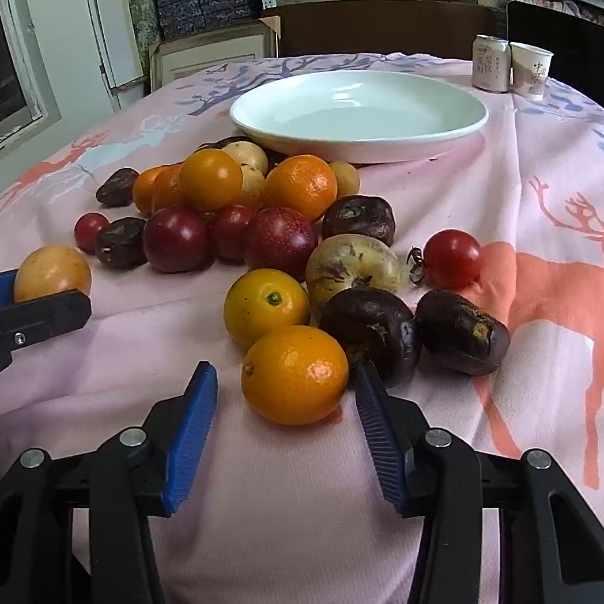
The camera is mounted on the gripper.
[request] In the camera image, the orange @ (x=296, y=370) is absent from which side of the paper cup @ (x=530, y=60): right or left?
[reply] right
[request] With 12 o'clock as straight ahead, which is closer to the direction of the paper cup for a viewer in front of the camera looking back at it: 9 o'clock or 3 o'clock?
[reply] 9 o'clock
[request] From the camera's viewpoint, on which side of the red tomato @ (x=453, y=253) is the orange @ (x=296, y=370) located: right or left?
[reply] left
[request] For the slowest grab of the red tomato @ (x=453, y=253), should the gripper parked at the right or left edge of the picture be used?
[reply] left
